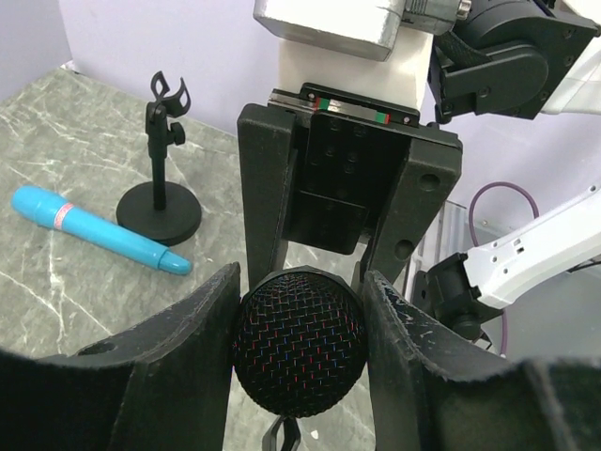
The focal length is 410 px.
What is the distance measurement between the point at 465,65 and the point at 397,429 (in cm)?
18.1

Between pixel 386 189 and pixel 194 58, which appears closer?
pixel 386 189

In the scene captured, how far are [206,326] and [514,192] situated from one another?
72.5 centimetres

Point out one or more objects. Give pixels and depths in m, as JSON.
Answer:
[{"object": "blue microphone", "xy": [98, 235], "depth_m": 0.531}]

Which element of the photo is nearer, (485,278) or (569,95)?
(569,95)

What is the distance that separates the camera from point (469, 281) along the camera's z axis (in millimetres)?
446

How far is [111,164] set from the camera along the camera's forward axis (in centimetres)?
64.2

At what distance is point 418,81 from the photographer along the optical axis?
0.499 ft

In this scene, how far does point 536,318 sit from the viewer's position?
0.63m

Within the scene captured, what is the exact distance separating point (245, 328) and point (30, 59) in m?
0.79

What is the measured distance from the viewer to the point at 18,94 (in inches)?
27.18

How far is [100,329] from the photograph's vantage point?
19.07 inches

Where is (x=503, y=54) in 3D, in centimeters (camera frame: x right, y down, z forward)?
(10.1, -8.5, 19.5)

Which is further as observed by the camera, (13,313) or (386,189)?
(13,313)

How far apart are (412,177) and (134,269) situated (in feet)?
1.56

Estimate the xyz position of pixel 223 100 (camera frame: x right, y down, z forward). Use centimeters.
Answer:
(-14.0, -22.8, 74.5)

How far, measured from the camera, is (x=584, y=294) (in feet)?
2.26

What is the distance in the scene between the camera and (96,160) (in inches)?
25.25
